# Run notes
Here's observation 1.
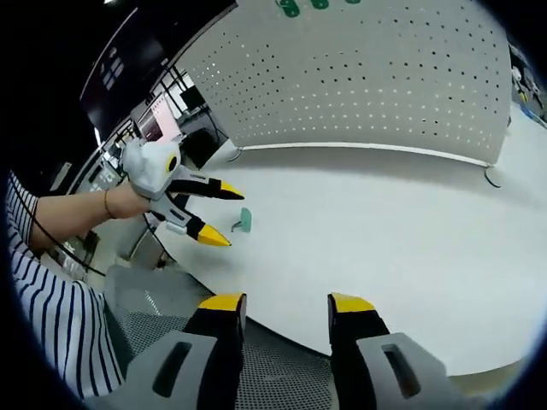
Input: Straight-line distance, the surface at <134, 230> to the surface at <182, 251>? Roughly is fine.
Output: 1442 mm or so.
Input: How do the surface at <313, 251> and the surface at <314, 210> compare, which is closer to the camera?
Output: Should be the surface at <313, 251>.
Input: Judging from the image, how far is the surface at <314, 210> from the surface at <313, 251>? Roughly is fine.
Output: Estimated: 73 mm.
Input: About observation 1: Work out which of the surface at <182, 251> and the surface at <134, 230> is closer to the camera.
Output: Looks like the surface at <182, 251>.
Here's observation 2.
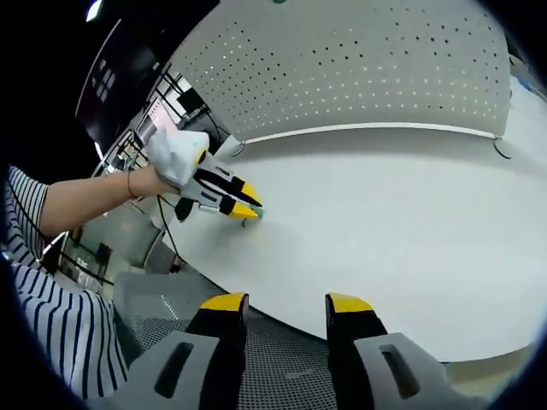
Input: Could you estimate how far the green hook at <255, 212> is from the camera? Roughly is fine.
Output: The camera is 306 mm from the green hook at <255, 212>.
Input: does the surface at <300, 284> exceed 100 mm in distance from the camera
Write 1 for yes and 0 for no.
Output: 1
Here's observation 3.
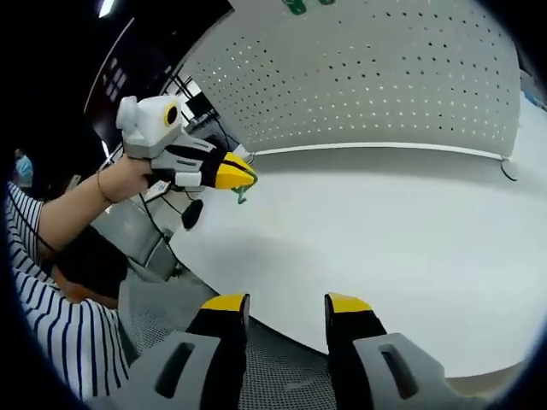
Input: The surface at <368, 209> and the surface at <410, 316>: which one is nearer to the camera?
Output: The surface at <410, 316> is closer.
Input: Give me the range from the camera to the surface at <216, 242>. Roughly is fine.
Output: I'd estimate 377 mm.
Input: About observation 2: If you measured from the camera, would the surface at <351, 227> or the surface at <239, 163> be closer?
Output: The surface at <351, 227> is the nearer one.
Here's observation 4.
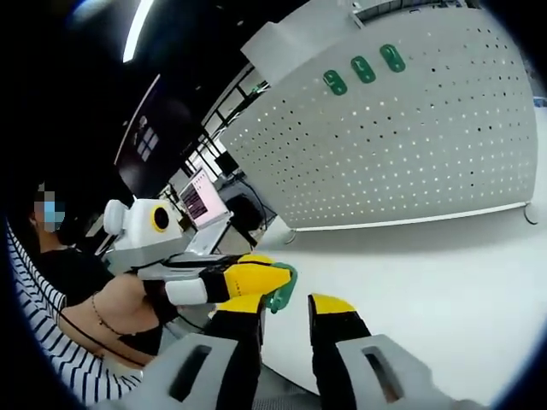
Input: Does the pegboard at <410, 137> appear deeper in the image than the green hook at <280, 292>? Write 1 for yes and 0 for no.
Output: 1
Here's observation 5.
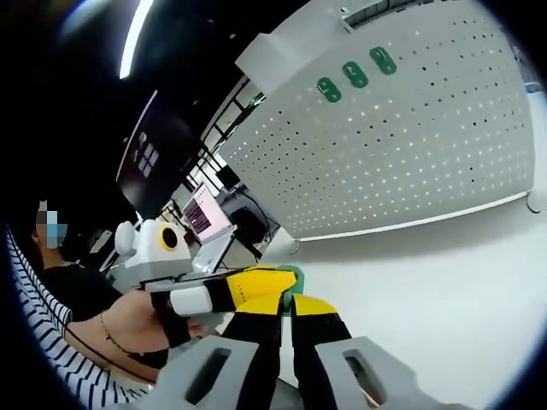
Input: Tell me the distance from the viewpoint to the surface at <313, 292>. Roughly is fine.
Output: About 378 mm from the camera.
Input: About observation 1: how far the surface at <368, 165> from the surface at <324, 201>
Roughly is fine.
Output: approx 116 mm
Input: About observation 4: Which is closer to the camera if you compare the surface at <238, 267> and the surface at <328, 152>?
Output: The surface at <238, 267> is closest.
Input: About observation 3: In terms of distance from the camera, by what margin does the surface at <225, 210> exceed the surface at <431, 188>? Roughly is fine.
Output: About 221 mm further away.
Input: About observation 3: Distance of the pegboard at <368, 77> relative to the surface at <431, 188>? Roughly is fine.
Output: I get 208 mm.
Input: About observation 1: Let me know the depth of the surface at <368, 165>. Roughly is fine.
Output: About 309 mm.
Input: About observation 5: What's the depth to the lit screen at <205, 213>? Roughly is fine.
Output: The camera is 793 mm from the lit screen at <205, 213>.
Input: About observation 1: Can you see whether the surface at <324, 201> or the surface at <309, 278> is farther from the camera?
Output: The surface at <324, 201> lies farther out.
